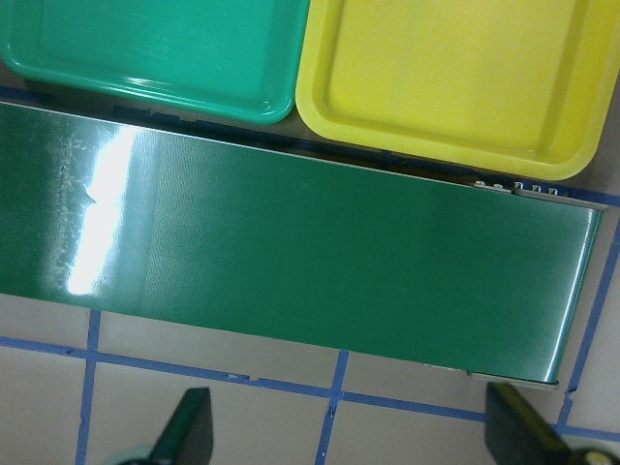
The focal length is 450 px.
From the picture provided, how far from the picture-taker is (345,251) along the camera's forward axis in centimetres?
36.2

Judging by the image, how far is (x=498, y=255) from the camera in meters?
0.363

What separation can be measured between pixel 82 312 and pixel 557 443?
0.434m

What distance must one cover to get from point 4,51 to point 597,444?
678 millimetres

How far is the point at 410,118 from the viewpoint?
40.6 centimetres

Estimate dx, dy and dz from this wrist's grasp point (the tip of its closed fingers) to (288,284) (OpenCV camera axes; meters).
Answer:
(-0.033, -0.015, 0.207)

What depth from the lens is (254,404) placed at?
1.491ft

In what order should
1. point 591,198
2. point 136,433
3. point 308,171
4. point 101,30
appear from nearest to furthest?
1. point 308,171
2. point 101,30
3. point 591,198
4. point 136,433

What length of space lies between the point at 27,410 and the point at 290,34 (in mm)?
450

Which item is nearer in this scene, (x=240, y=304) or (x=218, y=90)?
(x=240, y=304)

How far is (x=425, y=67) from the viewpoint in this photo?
39.8 cm

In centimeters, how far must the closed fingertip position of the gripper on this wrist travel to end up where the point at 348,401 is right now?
31.8

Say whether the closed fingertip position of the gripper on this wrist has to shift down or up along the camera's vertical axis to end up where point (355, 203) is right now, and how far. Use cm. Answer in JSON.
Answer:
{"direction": "up", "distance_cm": 8.0}

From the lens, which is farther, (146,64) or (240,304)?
(146,64)

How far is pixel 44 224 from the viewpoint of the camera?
0.355 metres

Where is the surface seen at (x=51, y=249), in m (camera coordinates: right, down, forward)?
(-0.212, 0.016, 0.360)

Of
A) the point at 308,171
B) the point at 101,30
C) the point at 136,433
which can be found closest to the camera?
the point at 308,171

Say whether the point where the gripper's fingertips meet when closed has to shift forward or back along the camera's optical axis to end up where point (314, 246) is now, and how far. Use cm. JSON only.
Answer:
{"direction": "forward", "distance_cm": 20.1}

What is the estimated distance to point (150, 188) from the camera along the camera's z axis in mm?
352

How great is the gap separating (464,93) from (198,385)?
0.379 meters

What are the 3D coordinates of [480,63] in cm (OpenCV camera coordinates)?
(14.7, -14.8, 39.8)

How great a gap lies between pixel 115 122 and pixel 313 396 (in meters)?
0.313

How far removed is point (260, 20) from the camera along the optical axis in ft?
1.277

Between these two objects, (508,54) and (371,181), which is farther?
(508,54)

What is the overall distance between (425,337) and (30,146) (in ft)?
1.144

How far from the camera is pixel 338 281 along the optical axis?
36.6 centimetres

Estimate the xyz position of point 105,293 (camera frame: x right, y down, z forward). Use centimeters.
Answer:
(-17.3, 5.2, 36.7)
